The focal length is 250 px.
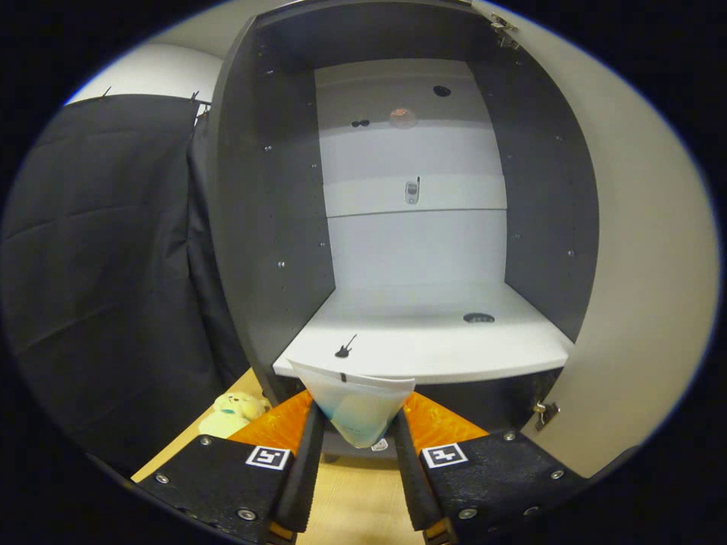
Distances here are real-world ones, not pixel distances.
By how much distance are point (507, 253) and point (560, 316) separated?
0.673 feet

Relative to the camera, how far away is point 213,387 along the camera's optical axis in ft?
2.58

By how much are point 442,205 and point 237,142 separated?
34.8 cm

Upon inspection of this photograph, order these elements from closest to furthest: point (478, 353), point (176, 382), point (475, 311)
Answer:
1. point (478, 353)
2. point (475, 311)
3. point (176, 382)

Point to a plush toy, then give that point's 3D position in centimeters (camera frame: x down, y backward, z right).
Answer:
(233,413), at (32.5, -37.3, -26.4)

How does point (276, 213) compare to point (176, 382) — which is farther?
point (176, 382)

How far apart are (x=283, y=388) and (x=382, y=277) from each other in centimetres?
29.8

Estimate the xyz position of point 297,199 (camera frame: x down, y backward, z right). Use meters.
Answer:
(-0.121, -0.335, -0.095)

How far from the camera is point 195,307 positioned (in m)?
0.82

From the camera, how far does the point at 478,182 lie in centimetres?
39.0

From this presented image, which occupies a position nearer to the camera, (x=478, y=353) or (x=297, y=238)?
(x=478, y=353)

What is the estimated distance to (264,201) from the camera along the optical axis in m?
0.25

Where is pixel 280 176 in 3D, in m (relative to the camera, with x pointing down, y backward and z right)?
(-0.141, -0.284, -0.105)

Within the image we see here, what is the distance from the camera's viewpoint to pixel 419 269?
455 mm

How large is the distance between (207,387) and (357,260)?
2.940 feet

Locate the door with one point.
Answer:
(642, 265)

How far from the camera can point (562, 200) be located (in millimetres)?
210

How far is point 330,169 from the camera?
435mm

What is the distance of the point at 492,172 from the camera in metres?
0.38

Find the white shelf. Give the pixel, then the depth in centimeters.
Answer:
(430,341), 26.6 centimeters
